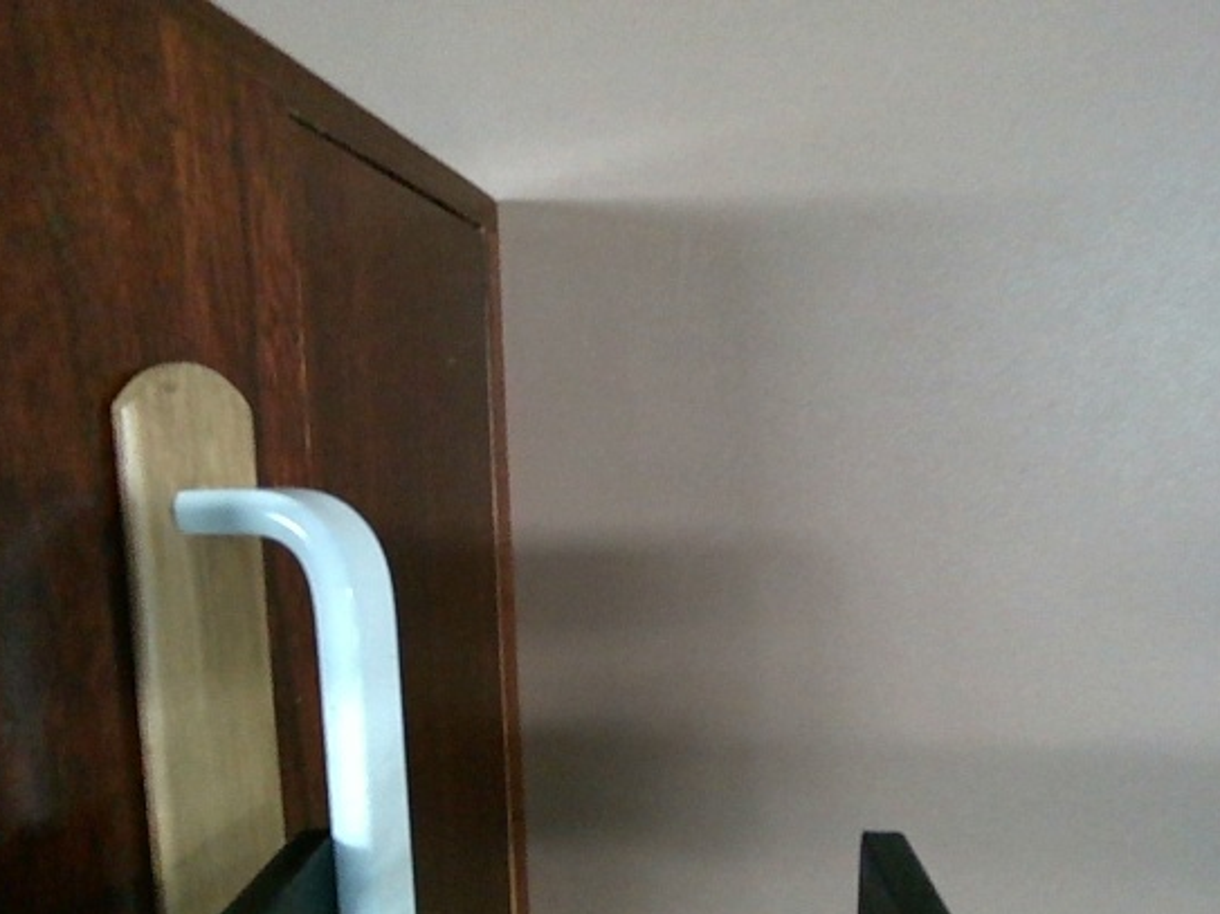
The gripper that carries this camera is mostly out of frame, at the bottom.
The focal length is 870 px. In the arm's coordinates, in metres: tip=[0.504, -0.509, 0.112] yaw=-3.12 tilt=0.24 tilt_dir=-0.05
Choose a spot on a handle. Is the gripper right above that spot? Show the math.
Handle: at (333, 544)
Going straight down, the gripper lands at: (717, 712)
Offset right in the image ≈ -0.036 m
Offset up in the image ≈ 0.065 m
Image right, in the arm's axes = (cos(yaw), sin(yaw)) = (cos(-3.12), sin(-3.12)) = (-1.000, -0.022)
Image up, in the arm's axes = (-sin(yaw), cos(yaw)) = (0.022, -1.000)
Move = offset right × image right + offset up × image up = -0.036 × (-1.000, -0.022) + 0.065 × (0.022, -1.000) = (0.037, -0.064) m
Target = tip + move = (0.504, -0.509) + (0.037, -0.064) = (0.541, -0.573) m
Length of the move = √(0.037² + (-0.064)²) = 0.074 m
Lined up (within 0.02 m)? 0.074 ≥ 0.02, so no
